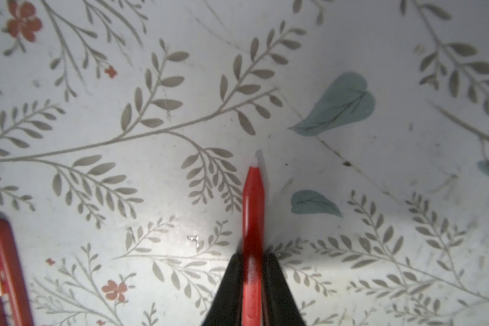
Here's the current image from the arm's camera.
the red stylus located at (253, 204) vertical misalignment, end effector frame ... 30 mm up
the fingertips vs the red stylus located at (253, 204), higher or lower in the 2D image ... lower
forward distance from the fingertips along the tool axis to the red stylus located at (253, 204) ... 6 mm
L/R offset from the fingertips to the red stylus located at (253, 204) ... 2 mm left
